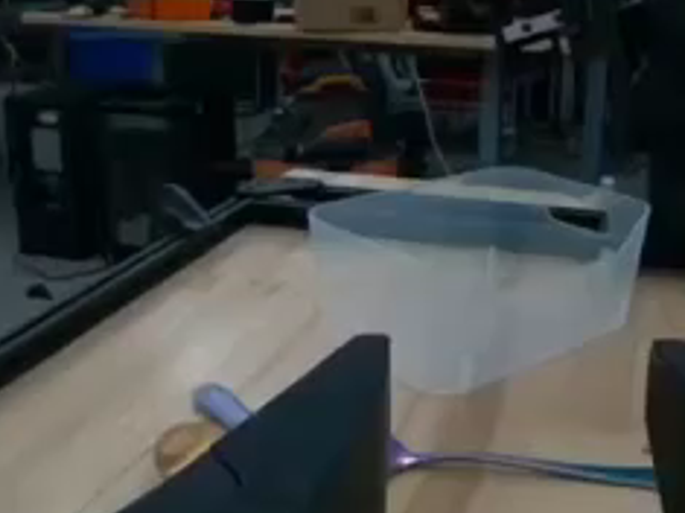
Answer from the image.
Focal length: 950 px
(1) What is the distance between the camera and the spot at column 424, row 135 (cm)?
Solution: Estimated at 331.6 centimetres.
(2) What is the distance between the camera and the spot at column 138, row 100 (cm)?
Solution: Estimated at 314.3 centimetres.
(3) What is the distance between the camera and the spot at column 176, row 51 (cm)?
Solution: Estimated at 343.8 centimetres.
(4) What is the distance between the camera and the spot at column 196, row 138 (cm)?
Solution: Estimated at 312.8 centimetres.
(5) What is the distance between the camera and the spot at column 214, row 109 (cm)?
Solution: Estimated at 329.1 centimetres.
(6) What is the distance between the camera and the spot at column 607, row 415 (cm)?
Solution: Estimated at 49.4 centimetres.
